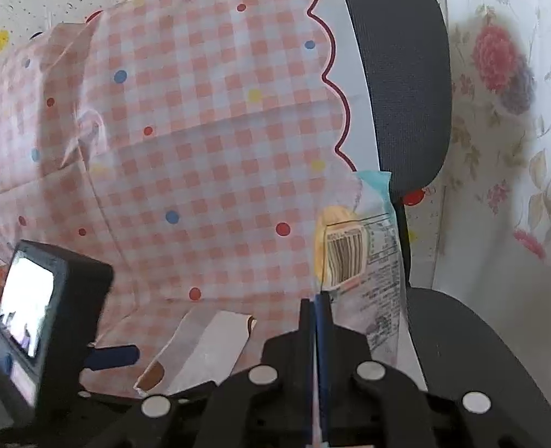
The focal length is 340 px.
The spot at pixel (524, 237) lies at roughly 41.3 cm from the camera.
The actual distance between the spot at pixel (205, 23) and the spot at pixel (373, 81) is close to 17.8 cm.
From where the picture was taken, the spot at pixel (373, 81) is about 28.6 cm away.
Judging by eye, the spot at pixel (79, 170) is 32.5 cm from the camera.
The range from the camera to the spot at pixel (205, 23) is 29.3 cm.
A string stretched from the spot at pixel (479, 13) to the spot at pixel (383, 128) would measure 34.2 cm.
The spot at pixel (383, 128) appears at a camera distance of 29.7 cm.
Seen from the camera, of the spot at pixel (105, 31) and the spot at pixel (479, 13) the further one is the spot at pixel (479, 13).
